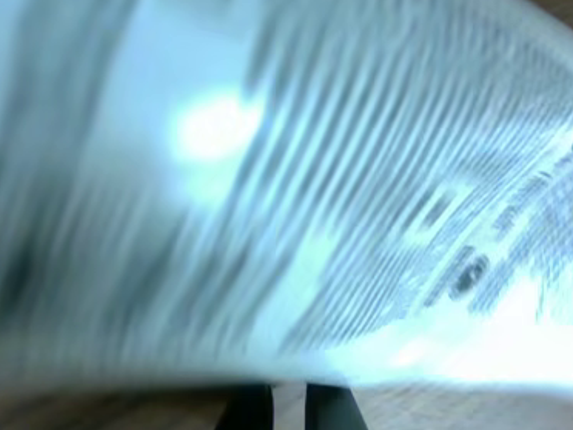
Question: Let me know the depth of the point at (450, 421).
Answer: 0.136 meters

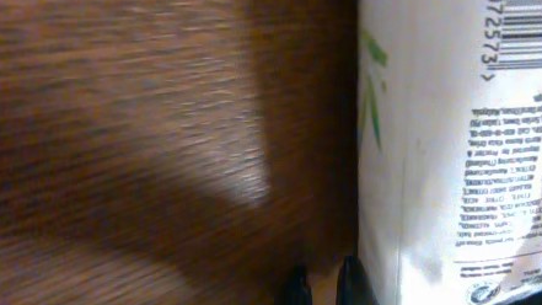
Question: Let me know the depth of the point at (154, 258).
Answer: 0.080 meters

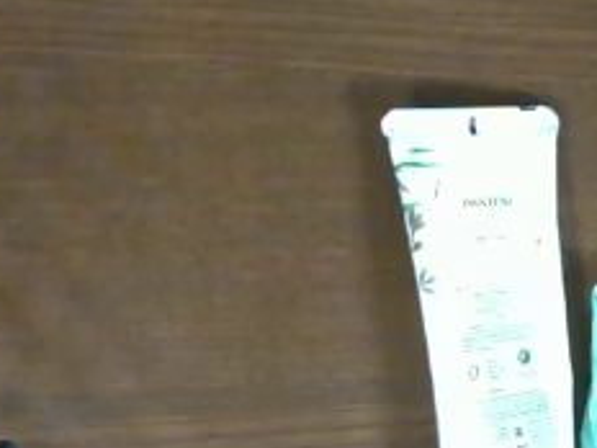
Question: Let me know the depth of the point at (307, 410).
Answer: 0.358 meters

